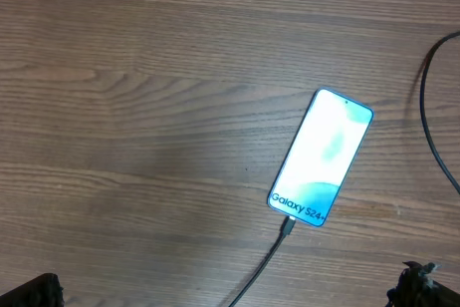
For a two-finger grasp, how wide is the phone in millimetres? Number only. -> 74
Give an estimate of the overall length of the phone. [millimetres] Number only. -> 157
